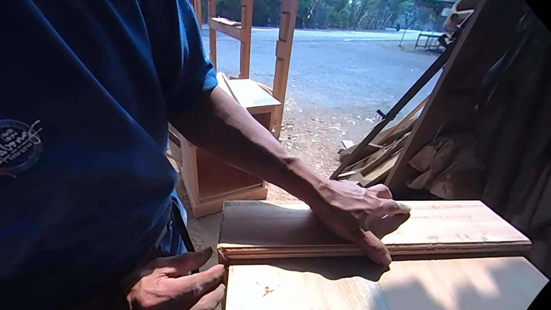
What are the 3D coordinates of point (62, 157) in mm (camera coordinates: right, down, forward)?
(-150, 2, 172)

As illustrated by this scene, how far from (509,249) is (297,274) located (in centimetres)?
30.3

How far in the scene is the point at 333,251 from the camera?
1.012 ft

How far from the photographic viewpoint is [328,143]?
8.525 ft

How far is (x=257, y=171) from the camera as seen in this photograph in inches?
13.46

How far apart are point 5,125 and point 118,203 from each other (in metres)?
0.107

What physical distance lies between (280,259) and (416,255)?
7.10 inches

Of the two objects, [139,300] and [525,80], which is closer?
[139,300]

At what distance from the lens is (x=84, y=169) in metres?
0.187

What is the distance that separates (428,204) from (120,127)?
1.424ft

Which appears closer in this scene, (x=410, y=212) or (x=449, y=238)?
(x=449, y=238)

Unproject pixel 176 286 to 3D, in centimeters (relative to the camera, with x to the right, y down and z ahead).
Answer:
(-10.1, 13.4, 25.0)

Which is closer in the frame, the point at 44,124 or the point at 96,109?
the point at 44,124

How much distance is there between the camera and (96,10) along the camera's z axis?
0.173 m

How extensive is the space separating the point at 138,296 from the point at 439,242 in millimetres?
365

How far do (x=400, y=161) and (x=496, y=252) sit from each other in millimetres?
1228

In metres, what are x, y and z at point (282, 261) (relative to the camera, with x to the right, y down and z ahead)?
(0.009, 0.130, 0.297)

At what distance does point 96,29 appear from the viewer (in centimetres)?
17.9

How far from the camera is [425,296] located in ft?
0.899

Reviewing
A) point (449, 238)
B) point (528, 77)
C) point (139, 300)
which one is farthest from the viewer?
point (528, 77)

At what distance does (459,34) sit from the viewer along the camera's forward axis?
95.6 centimetres

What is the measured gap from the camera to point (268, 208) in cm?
35.7

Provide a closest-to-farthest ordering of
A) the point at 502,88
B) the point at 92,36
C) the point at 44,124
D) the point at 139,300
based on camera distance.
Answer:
the point at 44,124 → the point at 92,36 → the point at 139,300 → the point at 502,88
